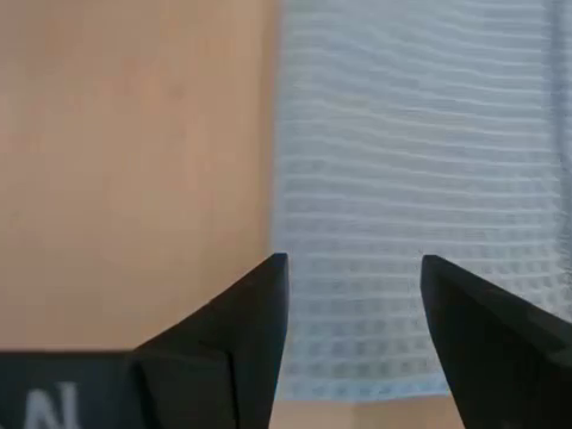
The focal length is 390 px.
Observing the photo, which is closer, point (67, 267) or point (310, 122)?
point (67, 267)

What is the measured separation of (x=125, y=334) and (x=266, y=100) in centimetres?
9.6

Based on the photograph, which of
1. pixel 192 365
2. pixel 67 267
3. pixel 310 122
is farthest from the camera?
pixel 310 122

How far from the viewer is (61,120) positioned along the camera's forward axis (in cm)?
13.6

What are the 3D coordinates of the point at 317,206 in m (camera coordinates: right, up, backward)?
(0.012, 0.003, -0.147)

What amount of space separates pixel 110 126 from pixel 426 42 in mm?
134

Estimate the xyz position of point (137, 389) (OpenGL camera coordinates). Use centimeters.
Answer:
(-1.5, -1.8, -4.0)

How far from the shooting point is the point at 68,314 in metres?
0.127

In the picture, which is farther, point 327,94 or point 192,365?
point 327,94

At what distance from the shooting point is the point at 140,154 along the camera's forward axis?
5.46 inches

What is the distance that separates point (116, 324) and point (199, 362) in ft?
0.285

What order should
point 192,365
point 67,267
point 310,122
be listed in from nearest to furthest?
point 192,365 < point 67,267 < point 310,122

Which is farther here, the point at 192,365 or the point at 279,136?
the point at 279,136

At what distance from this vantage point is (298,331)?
134mm

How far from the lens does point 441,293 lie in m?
0.087

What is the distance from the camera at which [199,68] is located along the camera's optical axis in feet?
0.482

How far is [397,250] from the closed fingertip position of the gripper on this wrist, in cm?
4.8

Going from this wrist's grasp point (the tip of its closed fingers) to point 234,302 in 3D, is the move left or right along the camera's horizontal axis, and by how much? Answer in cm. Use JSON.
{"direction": "left", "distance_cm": 2.9}

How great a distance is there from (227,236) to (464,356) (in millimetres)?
87

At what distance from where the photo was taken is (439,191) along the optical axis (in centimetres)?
15.7

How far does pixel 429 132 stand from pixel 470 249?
0.052 metres

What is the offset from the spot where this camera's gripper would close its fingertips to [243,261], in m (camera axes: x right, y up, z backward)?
(-0.033, 0.002, -0.031)

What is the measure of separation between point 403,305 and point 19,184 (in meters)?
0.138

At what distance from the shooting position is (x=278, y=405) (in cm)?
13.3

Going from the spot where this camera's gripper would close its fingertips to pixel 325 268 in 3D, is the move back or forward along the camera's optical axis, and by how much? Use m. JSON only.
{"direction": "forward", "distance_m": 0.033}

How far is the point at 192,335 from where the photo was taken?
2.64 inches

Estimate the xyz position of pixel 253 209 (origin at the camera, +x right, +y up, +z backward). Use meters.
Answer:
(-0.011, 0.002, -0.143)
